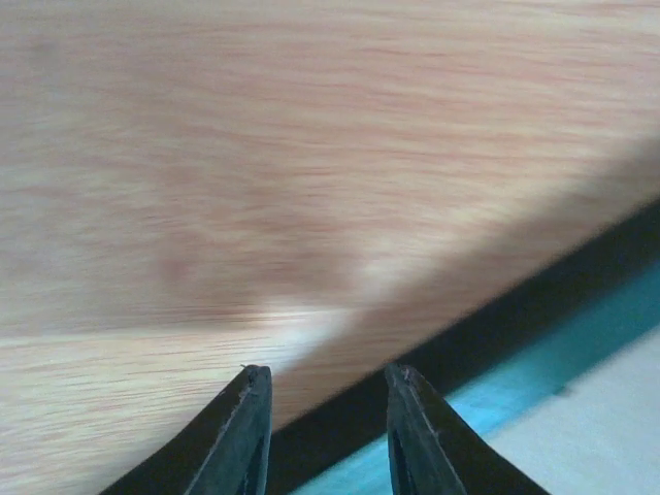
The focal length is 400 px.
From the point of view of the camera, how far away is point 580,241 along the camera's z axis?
0.404 feet

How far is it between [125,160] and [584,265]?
0.128m

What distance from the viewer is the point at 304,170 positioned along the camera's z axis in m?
0.105

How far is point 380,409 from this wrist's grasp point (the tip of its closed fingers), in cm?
2.1

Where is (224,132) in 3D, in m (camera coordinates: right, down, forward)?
(-0.025, -0.028, 0.100)

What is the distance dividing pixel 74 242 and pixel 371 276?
78 mm

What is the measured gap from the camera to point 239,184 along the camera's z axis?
10.3 cm

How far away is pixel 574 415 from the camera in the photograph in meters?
0.138

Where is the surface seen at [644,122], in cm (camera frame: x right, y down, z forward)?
(9.3, -3.6, 11.8)

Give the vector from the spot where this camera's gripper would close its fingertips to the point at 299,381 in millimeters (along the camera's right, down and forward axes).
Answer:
(-9, 6, 23)

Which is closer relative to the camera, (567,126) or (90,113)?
(90,113)

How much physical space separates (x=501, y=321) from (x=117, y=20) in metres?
0.123

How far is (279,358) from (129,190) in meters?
0.060

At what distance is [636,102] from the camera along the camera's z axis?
0.380ft

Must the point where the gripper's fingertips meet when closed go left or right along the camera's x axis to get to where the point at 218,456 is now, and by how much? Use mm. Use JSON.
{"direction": "left", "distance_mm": 17}

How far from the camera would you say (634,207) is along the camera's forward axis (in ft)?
0.405

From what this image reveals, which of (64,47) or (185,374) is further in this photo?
(185,374)

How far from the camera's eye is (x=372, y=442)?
9.9 centimetres

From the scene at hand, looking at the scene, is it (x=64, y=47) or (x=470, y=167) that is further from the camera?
(x=470, y=167)

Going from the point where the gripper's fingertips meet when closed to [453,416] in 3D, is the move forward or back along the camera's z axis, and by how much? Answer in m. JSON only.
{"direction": "back", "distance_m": 0.028}

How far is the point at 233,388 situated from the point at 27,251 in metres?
0.065

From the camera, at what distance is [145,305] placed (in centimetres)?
10.6

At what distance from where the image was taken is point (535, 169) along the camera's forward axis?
0.116 meters

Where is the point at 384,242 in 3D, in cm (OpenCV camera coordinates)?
(1.6, 0.0, 11.3)
